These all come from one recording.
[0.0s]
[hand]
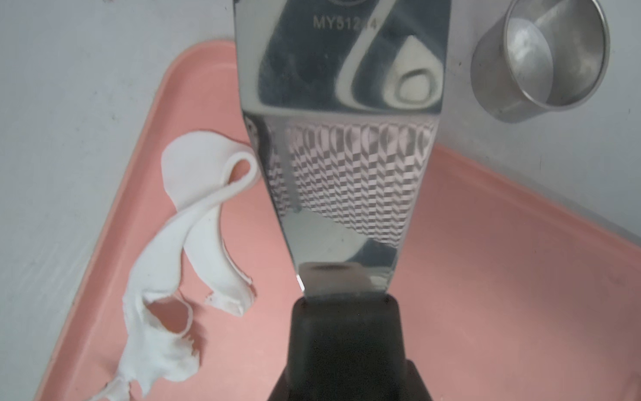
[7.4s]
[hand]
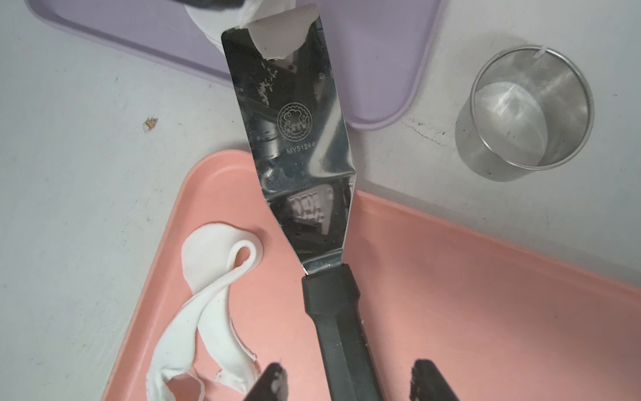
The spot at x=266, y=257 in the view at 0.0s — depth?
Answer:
approx. 18.5 cm
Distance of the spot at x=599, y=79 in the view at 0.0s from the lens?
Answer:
approx. 16.8 cm
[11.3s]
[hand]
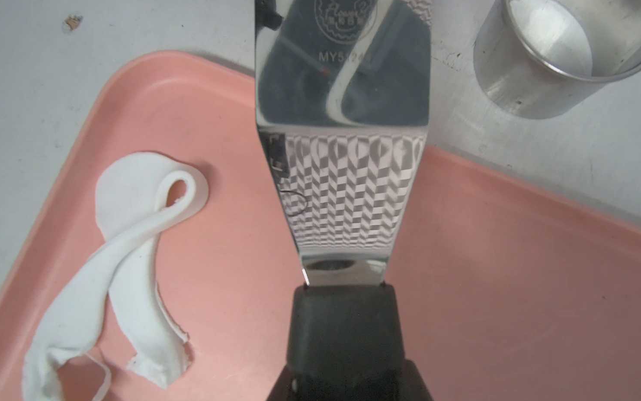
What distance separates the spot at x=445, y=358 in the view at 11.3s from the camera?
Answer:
approx. 13.0 cm
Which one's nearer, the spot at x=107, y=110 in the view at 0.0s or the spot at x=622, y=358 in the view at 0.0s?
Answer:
the spot at x=107, y=110 in the view at 0.0s
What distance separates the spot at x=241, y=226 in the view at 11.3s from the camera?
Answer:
approx. 14.4 cm
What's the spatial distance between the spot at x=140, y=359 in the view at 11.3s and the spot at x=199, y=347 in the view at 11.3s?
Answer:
approx. 2.6 cm
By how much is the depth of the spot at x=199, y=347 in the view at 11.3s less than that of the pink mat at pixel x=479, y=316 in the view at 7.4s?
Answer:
5.0 cm
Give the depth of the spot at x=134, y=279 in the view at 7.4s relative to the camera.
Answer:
approx. 20.4 cm
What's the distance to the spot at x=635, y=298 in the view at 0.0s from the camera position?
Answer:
approx. 21.5 cm
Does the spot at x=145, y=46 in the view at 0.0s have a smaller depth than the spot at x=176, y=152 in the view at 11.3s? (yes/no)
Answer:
no
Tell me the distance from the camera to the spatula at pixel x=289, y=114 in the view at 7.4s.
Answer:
approx. 16.4 cm
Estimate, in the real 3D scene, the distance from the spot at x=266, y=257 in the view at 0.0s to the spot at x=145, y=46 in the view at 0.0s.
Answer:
approx. 14.0 cm
